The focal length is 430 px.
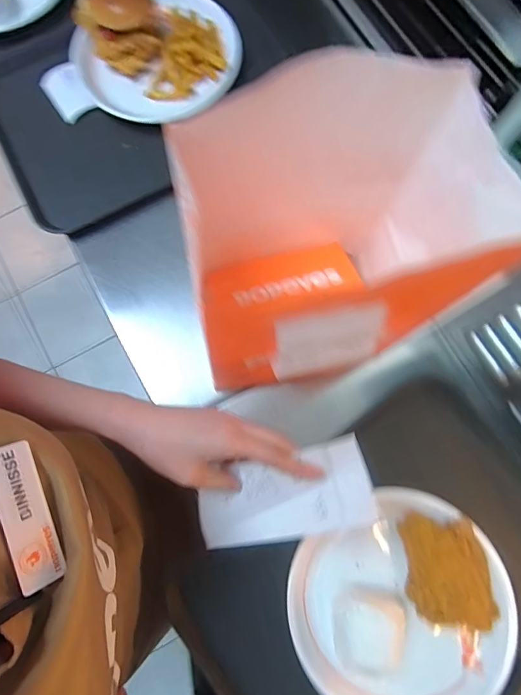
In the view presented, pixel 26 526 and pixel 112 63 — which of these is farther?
pixel 112 63

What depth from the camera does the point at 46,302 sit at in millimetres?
1408

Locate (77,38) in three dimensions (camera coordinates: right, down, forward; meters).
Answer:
(-0.262, -0.428, 0.605)

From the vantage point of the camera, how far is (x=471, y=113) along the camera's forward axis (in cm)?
29.7

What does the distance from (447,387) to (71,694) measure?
44.6cm

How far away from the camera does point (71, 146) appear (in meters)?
0.61

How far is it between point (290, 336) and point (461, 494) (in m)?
0.34

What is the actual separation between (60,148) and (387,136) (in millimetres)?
480

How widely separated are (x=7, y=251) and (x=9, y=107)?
996 millimetres

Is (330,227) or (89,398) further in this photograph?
(330,227)

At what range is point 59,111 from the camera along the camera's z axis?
60.0cm

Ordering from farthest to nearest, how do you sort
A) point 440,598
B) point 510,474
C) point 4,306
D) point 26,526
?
point 4,306
point 510,474
point 440,598
point 26,526

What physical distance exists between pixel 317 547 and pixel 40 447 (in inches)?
13.15

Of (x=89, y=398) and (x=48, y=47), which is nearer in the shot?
(x=89, y=398)

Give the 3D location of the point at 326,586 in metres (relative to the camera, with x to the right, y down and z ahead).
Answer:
(0.066, 0.259, 0.450)

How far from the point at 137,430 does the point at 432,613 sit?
34.5 centimetres

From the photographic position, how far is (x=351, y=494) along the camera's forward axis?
0.34 metres

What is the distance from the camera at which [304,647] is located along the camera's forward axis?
42.0 cm

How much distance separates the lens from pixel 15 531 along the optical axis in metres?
0.20

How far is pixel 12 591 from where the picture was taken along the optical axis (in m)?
0.19

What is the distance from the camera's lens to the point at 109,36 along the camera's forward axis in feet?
1.91

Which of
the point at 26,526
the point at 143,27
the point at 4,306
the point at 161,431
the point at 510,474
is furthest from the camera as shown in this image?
the point at 4,306

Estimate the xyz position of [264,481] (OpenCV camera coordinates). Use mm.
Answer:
(1, 117, 358)
